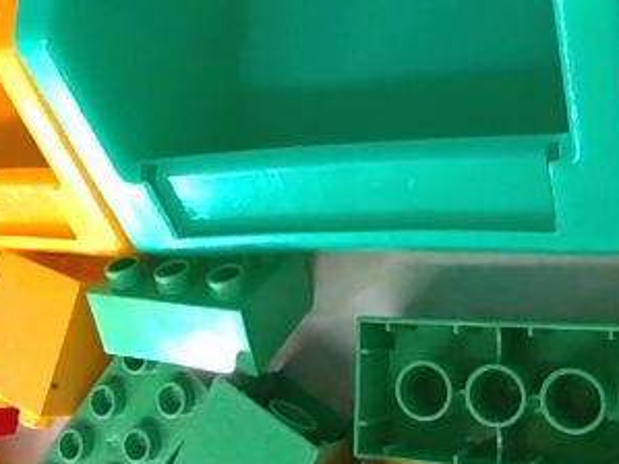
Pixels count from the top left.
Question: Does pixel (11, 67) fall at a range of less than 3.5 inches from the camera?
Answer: no

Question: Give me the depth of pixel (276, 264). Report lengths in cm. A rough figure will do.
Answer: I'd say 20 centimeters.

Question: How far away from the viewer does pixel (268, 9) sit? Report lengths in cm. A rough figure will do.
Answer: 23 centimeters or so.

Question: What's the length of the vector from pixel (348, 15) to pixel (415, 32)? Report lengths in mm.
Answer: That's roughly 21 millimeters.

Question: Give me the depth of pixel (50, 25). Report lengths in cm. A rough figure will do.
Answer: It's about 17 centimeters away.

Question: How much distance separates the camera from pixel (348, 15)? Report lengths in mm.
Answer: Roughly 222 millimeters.

